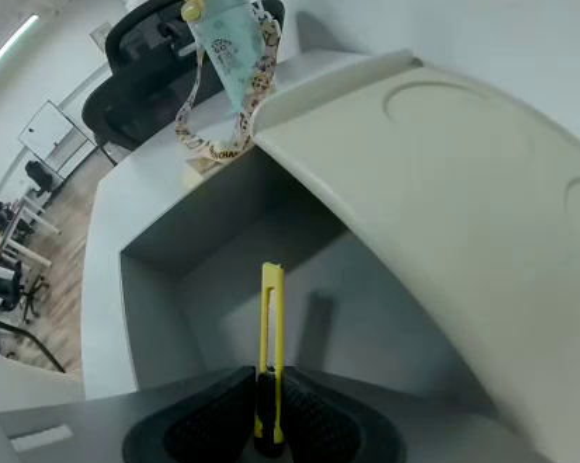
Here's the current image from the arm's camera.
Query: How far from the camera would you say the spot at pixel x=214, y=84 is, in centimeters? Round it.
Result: The depth is 40 centimeters.
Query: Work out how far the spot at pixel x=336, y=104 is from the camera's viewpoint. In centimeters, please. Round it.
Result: Roughly 11 centimeters.
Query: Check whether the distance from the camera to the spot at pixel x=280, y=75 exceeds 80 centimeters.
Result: no
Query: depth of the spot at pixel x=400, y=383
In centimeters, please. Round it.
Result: Roughly 9 centimeters from the viewpoint.
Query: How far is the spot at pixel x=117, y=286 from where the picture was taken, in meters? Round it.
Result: It's about 0.18 meters away.
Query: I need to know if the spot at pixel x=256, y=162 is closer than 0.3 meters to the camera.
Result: yes
